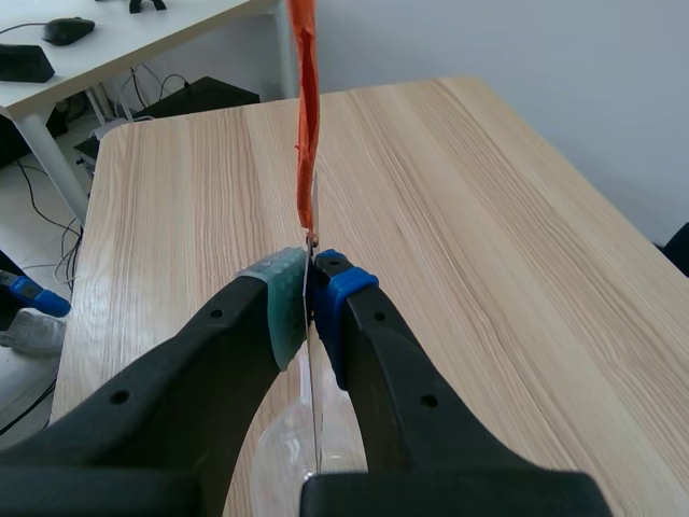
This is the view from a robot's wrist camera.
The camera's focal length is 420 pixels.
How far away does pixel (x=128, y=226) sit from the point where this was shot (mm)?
Maybe 475 millimetres.
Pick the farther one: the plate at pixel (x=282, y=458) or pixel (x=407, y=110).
That's pixel (x=407, y=110).
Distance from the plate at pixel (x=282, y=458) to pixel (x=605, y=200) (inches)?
It's about 19 inches.
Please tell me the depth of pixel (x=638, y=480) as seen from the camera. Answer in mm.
Roughly 308 millimetres from the viewpoint.
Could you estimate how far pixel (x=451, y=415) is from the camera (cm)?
6 centimetres.
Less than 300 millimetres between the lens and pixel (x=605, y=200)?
no
